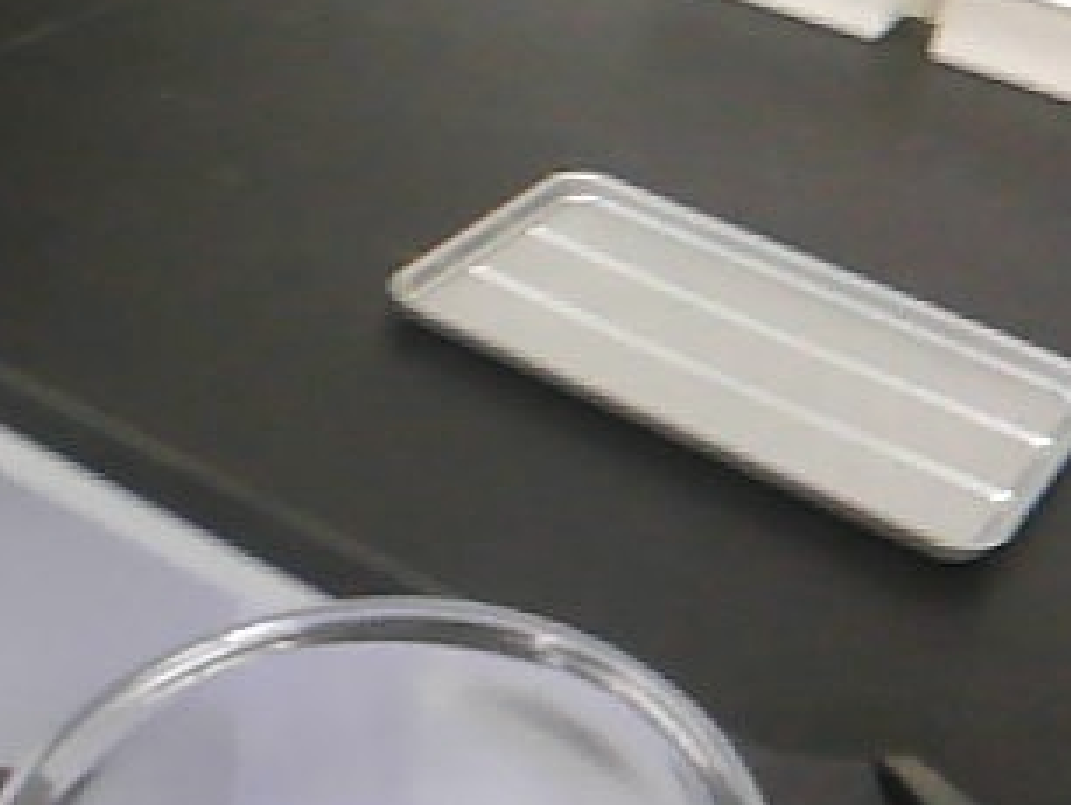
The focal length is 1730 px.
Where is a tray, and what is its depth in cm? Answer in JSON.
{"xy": [831, 383], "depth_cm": 62.7}
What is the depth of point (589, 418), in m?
0.60
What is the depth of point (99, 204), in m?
0.71
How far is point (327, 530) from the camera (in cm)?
53.8
